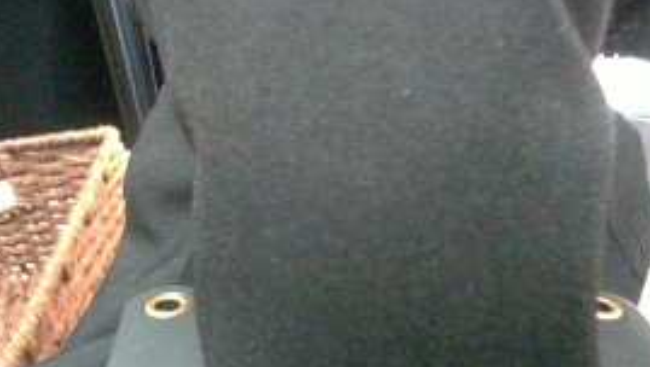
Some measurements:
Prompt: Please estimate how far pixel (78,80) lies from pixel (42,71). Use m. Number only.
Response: 0.11

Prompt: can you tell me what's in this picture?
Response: a big piece of dark fabric fills most of the view, with a brown basket on the left, something white at the right edge and grey tabs with gold-rimmed holes near the bottom.

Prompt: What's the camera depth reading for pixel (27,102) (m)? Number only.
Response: 1.26

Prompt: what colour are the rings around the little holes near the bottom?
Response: gold or brass coloured

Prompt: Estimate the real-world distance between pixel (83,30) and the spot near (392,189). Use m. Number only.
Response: 1.45

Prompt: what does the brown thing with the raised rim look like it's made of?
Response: woven wicker or straw

